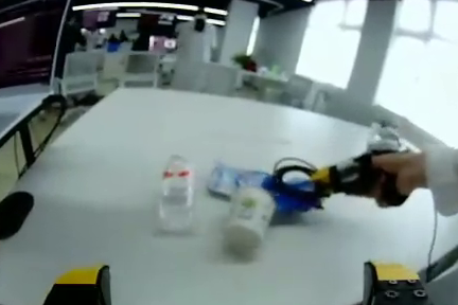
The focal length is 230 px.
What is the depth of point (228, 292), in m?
0.250
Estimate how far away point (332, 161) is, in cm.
69.8
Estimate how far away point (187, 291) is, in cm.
24.0
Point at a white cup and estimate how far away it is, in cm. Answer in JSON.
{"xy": [252, 208], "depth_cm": 31.6}
